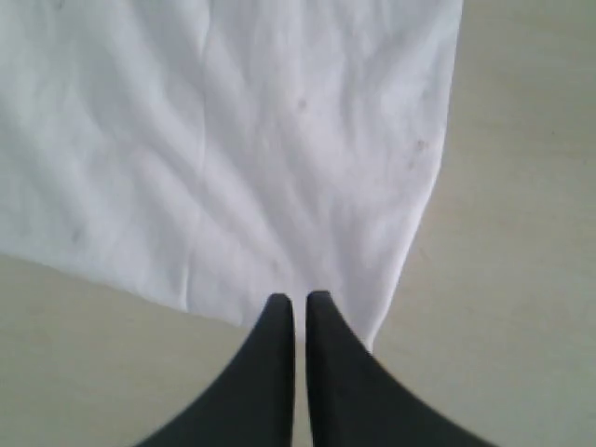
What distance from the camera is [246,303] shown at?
22.5 cm

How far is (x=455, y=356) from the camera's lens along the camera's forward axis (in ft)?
0.681

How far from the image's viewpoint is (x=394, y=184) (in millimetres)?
211

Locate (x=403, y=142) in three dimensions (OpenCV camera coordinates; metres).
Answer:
(0.049, -0.029, 0.211)

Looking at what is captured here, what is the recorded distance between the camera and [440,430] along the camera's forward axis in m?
0.062

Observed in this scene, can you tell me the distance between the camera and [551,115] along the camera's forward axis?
20.2 centimetres

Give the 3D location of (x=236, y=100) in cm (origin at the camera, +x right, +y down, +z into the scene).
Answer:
(-3.0, -5.1, 22.4)

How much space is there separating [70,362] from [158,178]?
4.20 inches

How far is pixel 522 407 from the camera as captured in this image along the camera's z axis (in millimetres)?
202

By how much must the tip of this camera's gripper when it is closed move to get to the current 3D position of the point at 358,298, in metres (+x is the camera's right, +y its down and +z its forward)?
(0.025, 0.008, 0.081)

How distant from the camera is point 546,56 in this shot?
0.664ft

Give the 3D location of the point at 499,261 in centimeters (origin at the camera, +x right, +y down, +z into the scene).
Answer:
(9.0, 2.5, 20.5)

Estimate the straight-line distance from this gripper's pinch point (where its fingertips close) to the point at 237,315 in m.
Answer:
0.111

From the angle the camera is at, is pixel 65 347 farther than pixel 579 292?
Yes

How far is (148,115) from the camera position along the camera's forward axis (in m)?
0.231

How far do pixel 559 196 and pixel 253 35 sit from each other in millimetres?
156

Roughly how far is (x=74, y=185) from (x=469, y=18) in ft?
0.687

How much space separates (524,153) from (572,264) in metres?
0.052

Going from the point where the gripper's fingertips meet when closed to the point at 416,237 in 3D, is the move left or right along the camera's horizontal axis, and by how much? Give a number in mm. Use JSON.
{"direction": "right", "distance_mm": 54}

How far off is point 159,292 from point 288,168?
91 millimetres

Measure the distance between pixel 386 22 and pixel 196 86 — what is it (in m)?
0.095

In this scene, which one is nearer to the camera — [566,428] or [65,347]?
[566,428]

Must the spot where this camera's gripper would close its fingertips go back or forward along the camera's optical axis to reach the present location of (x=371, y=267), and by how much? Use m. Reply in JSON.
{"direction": "forward", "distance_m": 0.081}

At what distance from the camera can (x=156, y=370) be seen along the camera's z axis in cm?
23.2
